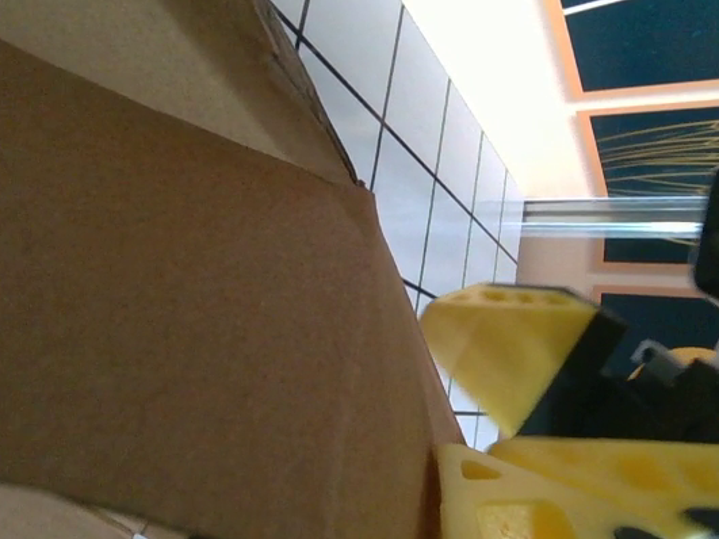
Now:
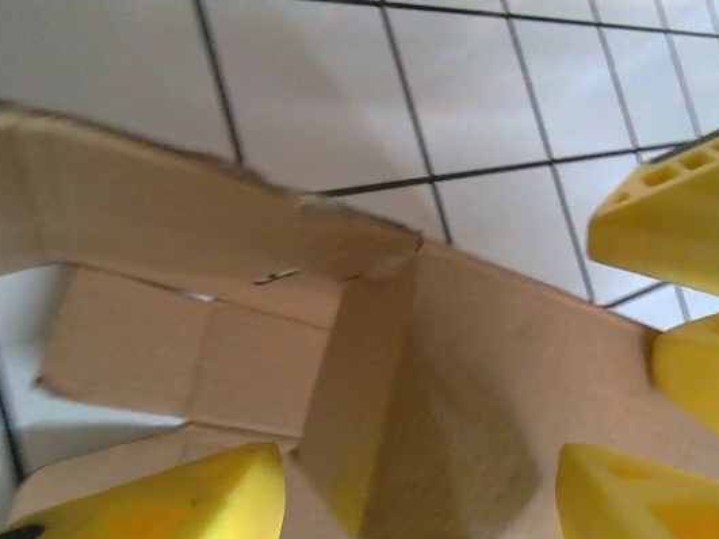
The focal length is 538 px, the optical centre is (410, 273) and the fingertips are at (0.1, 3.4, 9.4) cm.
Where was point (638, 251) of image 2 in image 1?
[456, 350]
